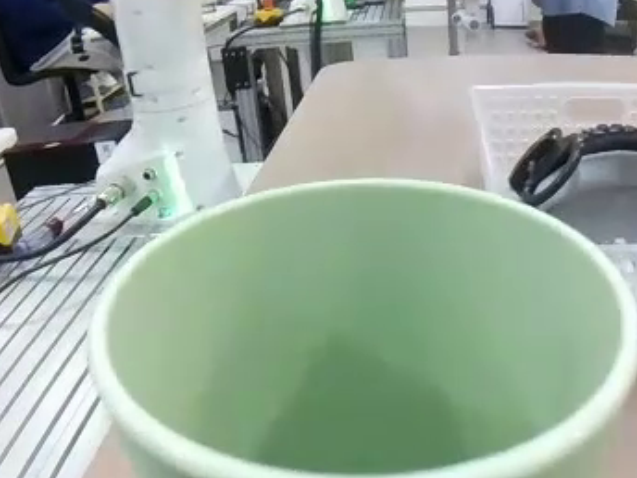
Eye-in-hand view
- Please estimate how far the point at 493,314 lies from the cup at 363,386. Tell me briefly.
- Around 3.1 cm, point to point.
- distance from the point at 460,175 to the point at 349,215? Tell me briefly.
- Roughly 42.4 cm.
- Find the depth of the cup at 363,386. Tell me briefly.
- Its depth is about 12.7 cm.
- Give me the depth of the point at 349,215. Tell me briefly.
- Around 11.6 cm.
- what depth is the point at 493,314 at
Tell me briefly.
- It's about 11.0 cm away.
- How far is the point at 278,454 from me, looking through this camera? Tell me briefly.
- I'd estimate 12.8 cm.
